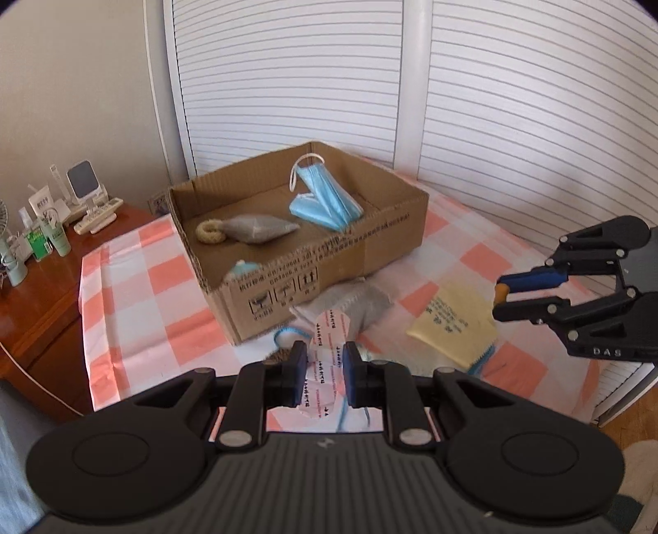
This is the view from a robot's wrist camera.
sensor-to-cardboard box at [329, 263] distance (cm):
28
point [267, 99] range from camera (cm):
65
which nearer point [89, 281] or point [560, 304]:
point [560, 304]
measured depth of point [188, 146] (cm):
90
3D dist the cardboard box at [329, 263] to point [560, 304] (cm):
20
